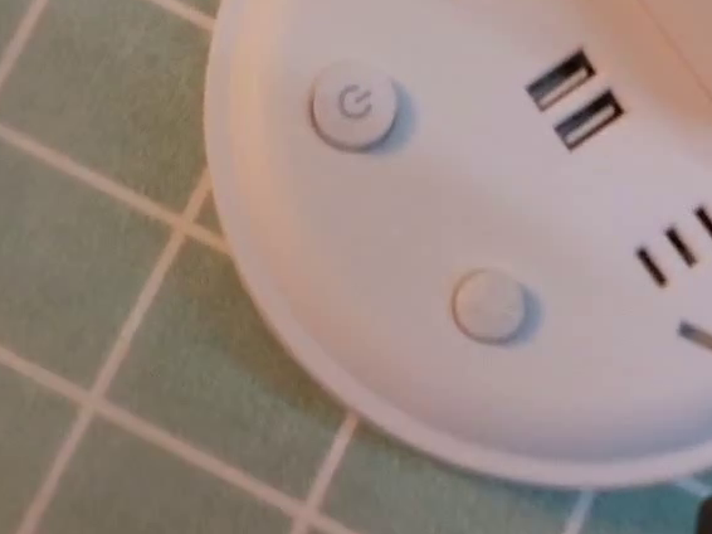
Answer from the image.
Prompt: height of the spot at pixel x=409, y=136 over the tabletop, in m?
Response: 0.031m

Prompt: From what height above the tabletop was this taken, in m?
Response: 0.227m

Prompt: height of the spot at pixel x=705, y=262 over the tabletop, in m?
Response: 0.031m

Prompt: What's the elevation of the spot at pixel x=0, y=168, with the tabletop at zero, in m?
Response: 0.000m

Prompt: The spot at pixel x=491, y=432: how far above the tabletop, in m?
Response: 0.028m

